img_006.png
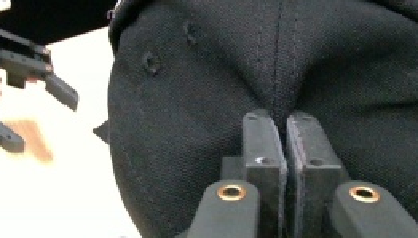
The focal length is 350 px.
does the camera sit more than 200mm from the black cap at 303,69 no
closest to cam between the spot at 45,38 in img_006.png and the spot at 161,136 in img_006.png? That would be the spot at 161,136 in img_006.png.
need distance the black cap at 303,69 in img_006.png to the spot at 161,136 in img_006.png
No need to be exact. Approximately 54mm.
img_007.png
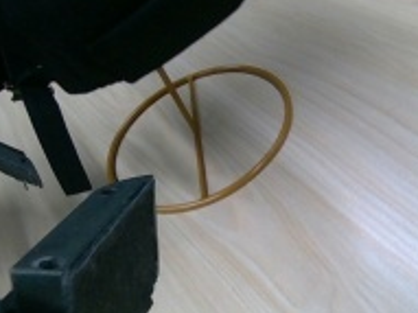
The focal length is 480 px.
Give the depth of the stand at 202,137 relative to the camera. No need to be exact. 390mm from the camera.
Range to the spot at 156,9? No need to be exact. Close to 219mm.
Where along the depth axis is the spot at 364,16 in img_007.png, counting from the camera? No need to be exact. Approximately 412mm.
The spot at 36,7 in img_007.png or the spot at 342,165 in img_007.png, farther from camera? The spot at 342,165 in img_007.png is deeper.
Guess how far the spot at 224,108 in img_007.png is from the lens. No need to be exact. Approximately 403mm.
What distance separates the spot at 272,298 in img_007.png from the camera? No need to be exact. Estimated at 268mm.
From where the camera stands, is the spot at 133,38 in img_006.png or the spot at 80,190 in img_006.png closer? Closer: the spot at 133,38 in img_006.png
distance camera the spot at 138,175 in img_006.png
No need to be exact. Around 128mm.
